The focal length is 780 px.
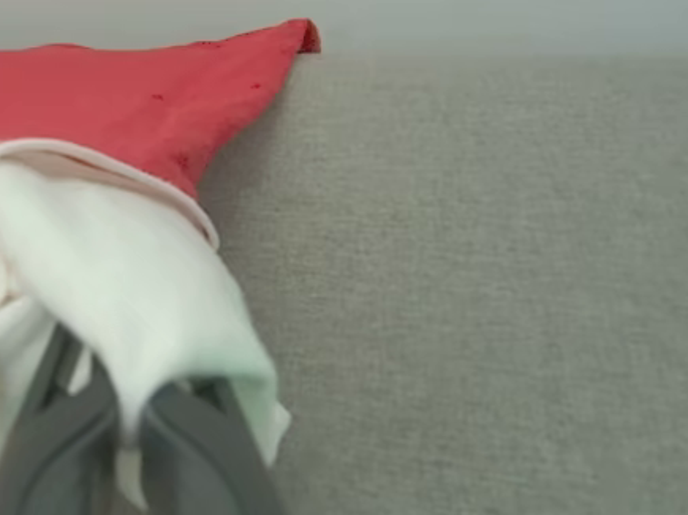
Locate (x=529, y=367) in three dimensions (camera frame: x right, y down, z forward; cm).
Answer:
(5.0, 3.1, 24.3)

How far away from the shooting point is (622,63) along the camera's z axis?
14.79 inches

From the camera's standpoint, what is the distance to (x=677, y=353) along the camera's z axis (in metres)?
0.253

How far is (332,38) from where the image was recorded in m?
0.549

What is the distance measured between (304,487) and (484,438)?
0.167 feet

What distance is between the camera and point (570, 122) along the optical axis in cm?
33.3

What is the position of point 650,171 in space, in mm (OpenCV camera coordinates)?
(105, -31, 312)

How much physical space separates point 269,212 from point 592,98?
0.147 meters

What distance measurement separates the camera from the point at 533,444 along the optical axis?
0.226 m

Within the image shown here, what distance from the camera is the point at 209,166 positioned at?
296mm

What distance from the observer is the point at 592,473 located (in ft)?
0.731

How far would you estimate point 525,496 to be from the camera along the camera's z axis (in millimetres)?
216

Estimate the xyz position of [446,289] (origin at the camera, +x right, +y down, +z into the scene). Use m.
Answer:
(0.030, 0.010, 0.261)

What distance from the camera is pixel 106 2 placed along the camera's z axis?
0.524 metres
